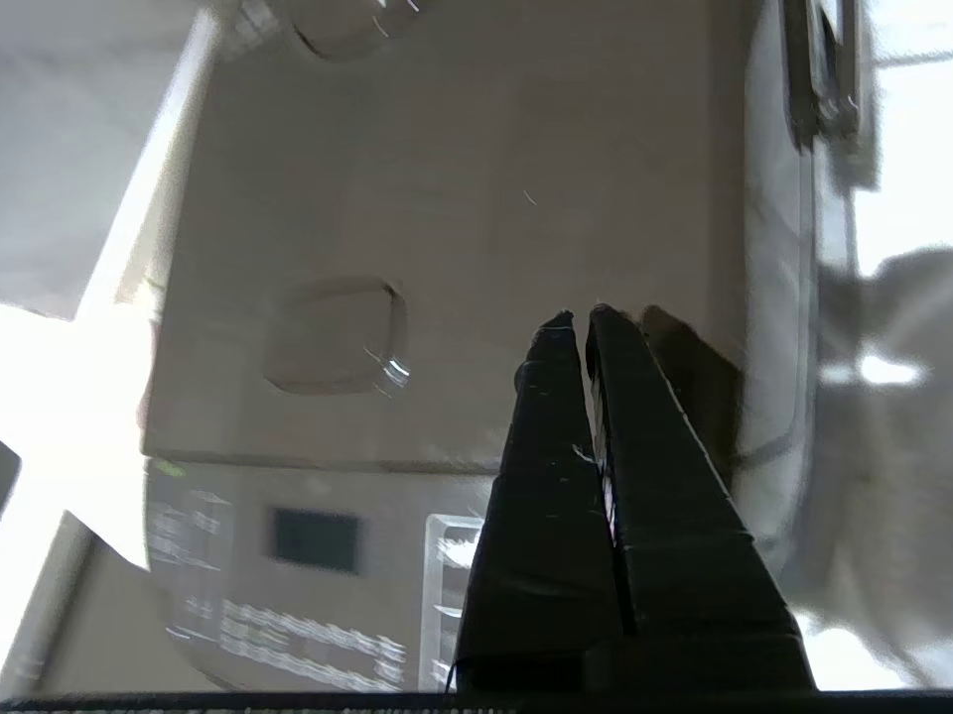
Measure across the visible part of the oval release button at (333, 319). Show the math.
Physical size ≈ 3.6 cm
Endpoints: (333, 279), (335, 394)
Size in the image = √((335 − 333)² + (394 − 279)²) = 115 px
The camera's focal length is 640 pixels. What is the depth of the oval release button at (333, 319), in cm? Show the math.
Depth = focal length × physical size ÷ size in the image = 640 × 3.6 ÷ 115 = 20.0 cm
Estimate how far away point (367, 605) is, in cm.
16.9
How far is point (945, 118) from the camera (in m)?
0.268
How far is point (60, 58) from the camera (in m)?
0.623
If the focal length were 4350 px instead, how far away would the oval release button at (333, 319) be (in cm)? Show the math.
Depth = focal length × physical size ÷ size in the image = 4350 × 3.6 ÷ 115 = 136.2 cm
